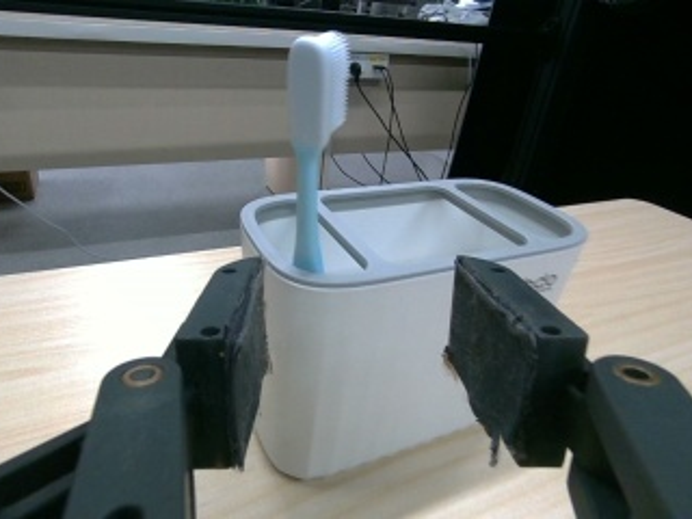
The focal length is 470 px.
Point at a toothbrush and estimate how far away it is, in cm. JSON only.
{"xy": [312, 130], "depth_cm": 13.3}
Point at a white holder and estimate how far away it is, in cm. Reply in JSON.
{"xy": [405, 325], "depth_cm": 17.8}
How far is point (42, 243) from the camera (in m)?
1.621
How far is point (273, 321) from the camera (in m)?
0.172
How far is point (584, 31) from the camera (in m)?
1.185
